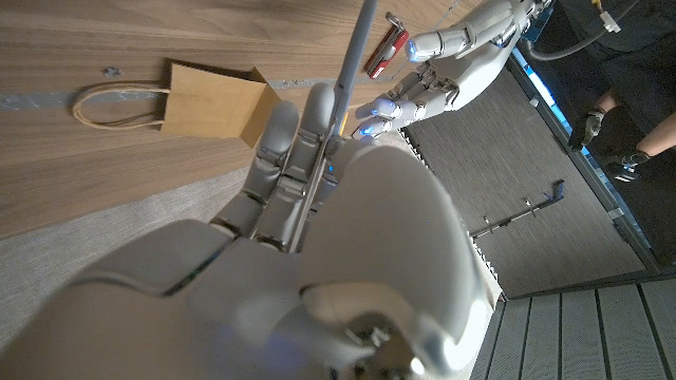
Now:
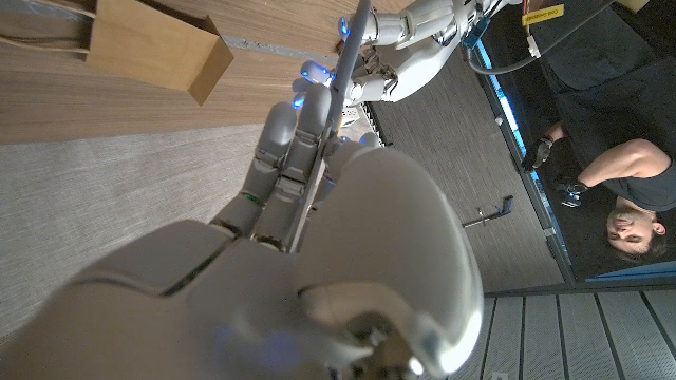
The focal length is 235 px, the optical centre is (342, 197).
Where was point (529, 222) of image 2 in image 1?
[588, 205]
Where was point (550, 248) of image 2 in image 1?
[620, 231]
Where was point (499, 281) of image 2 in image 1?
[561, 275]
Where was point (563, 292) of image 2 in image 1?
[646, 280]
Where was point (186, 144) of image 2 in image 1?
[236, 183]
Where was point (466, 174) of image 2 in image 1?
[504, 164]
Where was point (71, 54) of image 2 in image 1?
[149, 126]
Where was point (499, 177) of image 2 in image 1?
[543, 162]
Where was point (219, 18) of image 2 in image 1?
[263, 67]
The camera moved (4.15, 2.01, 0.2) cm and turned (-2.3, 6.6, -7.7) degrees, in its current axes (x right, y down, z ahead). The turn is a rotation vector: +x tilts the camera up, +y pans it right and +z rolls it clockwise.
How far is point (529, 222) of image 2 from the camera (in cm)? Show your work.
Match in image 1: (588, 205)
Lens distortion: small
With the camera's turn undone = (588, 205) rotated by (2.3, -6.6, 7.7) degrees = (534, 223)
Parallax in x = 534 - 529 = 5 px, too small to triangulate
Depth ≈ 184.7 cm
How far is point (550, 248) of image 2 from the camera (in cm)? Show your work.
Match in image 1: (620, 231)
Lens distortion: small
With the camera's turn undone = (620, 231) rotated by (2.3, -6.6, 7.7) degrees = (556, 249)
Parallax in x = 556 - 550 = 6 px, too small to triangulate
Depth ≈ 181.1 cm
